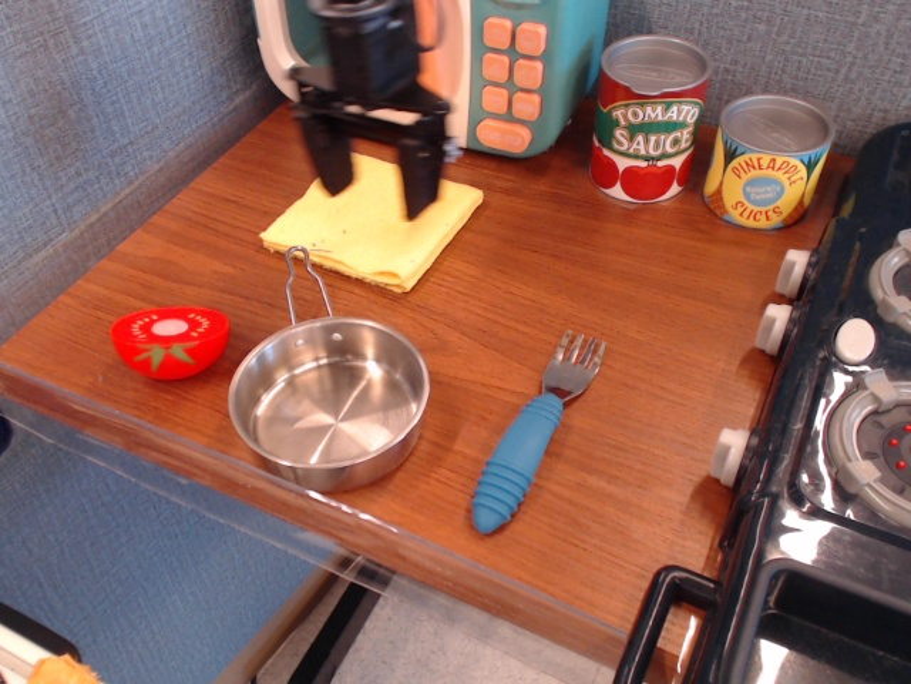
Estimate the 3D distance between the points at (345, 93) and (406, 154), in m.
0.044
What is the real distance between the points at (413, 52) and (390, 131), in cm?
4.2
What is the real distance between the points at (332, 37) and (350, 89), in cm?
2.6
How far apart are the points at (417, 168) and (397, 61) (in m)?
0.054
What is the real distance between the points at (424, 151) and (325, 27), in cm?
7.5
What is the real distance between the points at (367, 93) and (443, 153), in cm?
4.7
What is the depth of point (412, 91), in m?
0.436
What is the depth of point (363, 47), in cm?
41.2
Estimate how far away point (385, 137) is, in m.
0.449
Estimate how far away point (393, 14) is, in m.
0.419
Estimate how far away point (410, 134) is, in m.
0.433
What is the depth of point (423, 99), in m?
0.429
